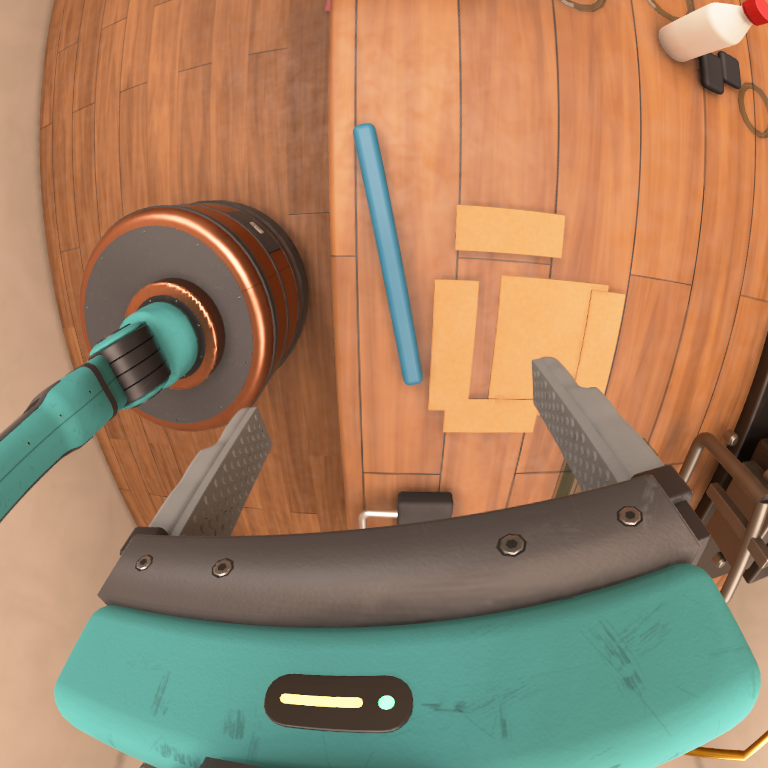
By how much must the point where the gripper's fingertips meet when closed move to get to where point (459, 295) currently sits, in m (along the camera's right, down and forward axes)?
(0.080, -0.106, 0.263)

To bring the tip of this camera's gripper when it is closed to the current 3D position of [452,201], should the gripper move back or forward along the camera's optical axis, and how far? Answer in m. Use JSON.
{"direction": "forward", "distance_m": 0.223}

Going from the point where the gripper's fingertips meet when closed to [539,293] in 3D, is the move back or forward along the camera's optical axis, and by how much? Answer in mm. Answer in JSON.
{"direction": "forward", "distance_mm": 259}

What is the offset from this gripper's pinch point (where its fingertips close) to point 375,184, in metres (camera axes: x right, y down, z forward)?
(-0.013, -0.209, 0.203)

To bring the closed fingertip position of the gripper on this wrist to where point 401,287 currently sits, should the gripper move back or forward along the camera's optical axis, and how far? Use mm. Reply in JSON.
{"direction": "forward", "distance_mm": 251}

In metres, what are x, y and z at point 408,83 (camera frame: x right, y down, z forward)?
(0.025, -0.313, 0.318)

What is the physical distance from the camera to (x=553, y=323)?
1.397ft

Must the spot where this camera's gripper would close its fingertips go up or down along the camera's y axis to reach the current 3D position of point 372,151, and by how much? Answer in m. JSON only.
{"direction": "up", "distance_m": 0.241}

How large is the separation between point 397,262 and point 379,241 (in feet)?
0.096

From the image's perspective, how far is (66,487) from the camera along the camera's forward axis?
1.298 meters

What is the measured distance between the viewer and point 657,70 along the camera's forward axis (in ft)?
0.892

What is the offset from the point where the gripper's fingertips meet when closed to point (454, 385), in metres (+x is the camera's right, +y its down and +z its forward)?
(0.082, -0.007, 0.313)

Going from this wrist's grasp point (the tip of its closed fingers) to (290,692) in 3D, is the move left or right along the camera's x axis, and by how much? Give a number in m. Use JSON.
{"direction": "left", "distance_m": 0.016}

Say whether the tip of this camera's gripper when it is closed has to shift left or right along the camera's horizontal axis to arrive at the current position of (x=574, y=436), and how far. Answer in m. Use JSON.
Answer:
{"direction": "right", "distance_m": 0.051}

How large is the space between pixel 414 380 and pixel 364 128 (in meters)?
0.284

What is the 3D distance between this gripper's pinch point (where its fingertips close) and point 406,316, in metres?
0.278

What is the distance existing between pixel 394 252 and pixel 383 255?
0.039ft

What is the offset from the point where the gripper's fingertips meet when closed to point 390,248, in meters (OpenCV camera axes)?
(0.003, -0.149, 0.232)

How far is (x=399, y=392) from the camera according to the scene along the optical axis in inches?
18.84

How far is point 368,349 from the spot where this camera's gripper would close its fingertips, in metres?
0.307
